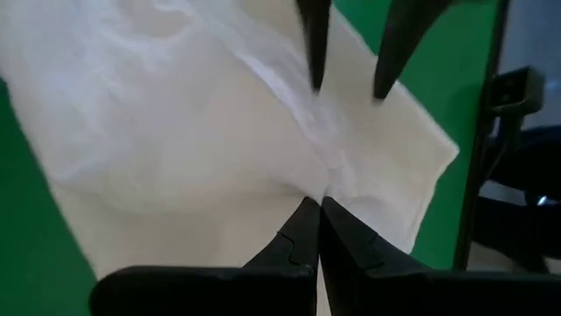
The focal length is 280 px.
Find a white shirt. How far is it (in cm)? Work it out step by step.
Position in the image: (326, 189)
Edge pixels: (27, 139), (450, 139)
Span in pixels = 450 - 27 = 423 px
Actual span: about 41.5 cm
Distance = focal length * actual span / span in pixels = 280 * 41.5 / 423 = 27.5 cm
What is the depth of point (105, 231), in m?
0.234
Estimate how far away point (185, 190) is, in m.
0.252
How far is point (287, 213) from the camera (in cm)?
27.6
